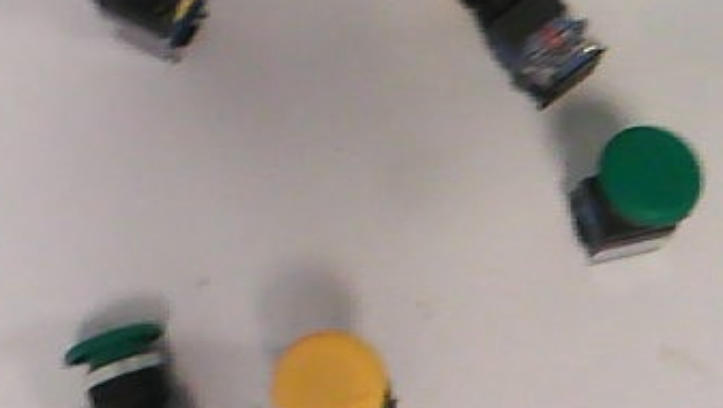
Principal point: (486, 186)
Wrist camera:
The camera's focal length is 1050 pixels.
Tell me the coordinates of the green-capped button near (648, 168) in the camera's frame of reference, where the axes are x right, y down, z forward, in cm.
6.0, -0.7, 38.3
